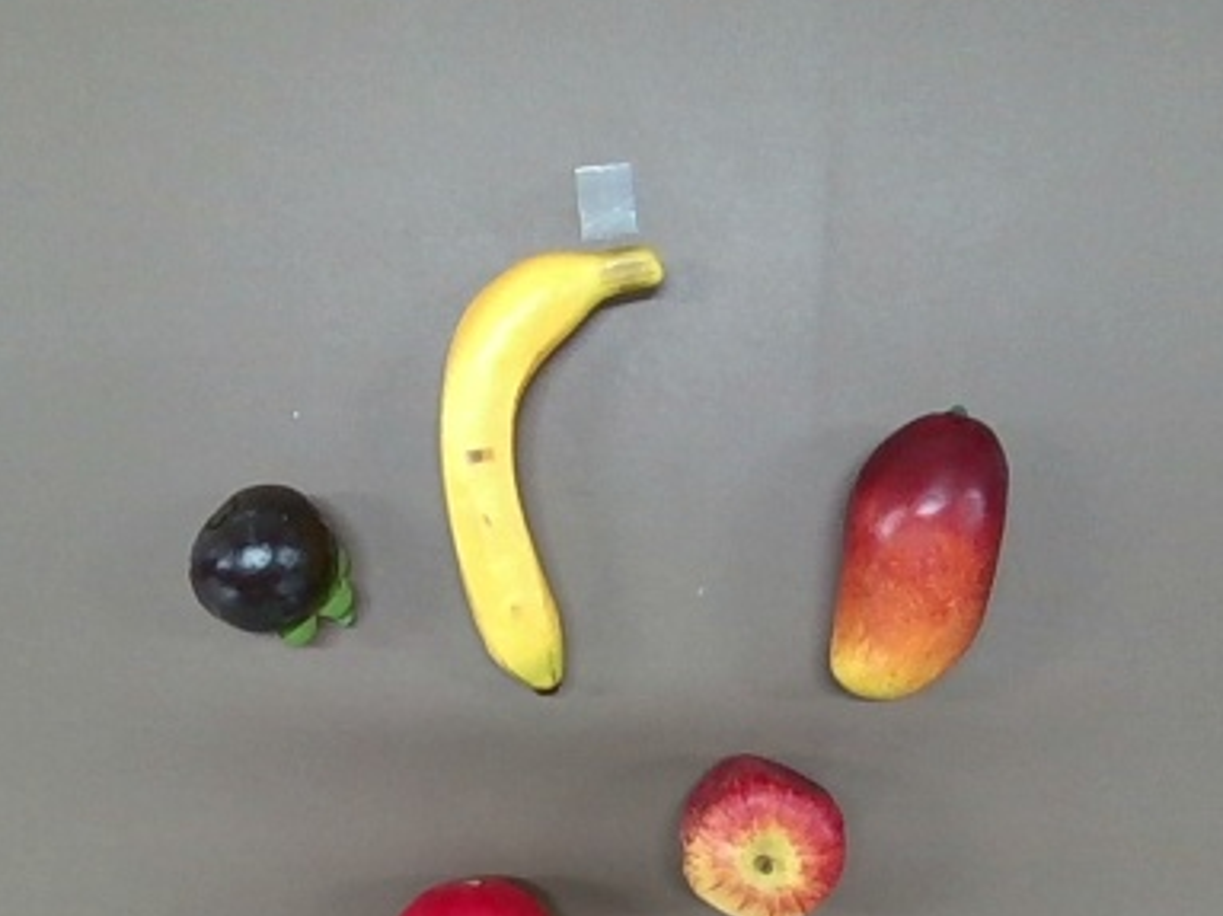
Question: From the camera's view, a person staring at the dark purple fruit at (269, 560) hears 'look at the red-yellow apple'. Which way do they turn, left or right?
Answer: right

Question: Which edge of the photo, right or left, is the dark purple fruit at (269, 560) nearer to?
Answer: left

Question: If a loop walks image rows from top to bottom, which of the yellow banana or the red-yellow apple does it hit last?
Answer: the red-yellow apple

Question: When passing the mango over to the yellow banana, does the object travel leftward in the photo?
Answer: yes

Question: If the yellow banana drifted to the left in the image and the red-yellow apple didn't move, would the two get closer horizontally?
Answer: no

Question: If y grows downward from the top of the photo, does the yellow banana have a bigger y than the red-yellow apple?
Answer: no

